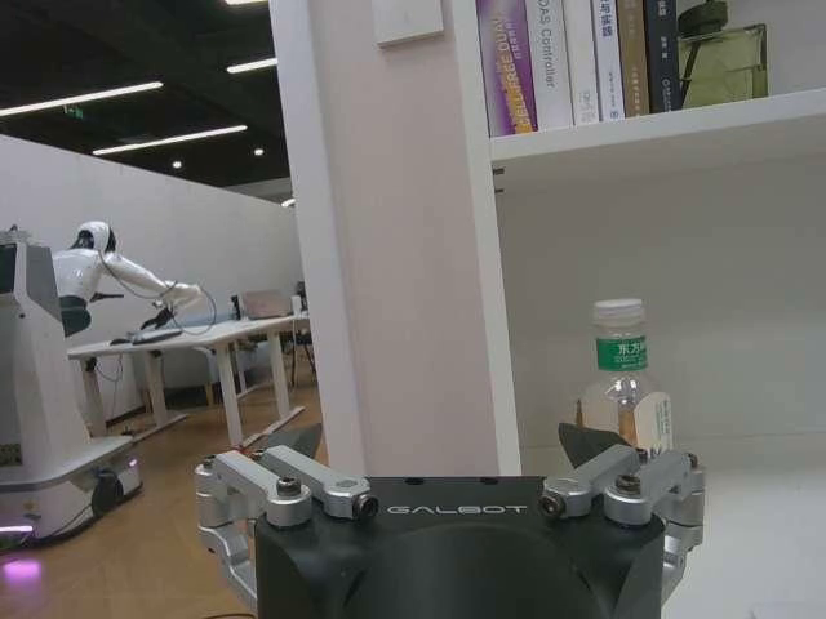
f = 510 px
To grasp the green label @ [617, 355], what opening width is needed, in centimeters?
About 2.6 cm across.
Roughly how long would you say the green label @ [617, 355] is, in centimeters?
Approximately 3.8 cm.
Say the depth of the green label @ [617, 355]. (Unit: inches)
Estimated at 16.5 in.
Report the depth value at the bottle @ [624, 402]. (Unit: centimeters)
Its depth is about 41.3 cm.
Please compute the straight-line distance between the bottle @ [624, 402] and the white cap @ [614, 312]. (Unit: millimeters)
Straight line: 74 mm.
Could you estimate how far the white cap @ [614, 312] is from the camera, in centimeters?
That's 41.8 cm.
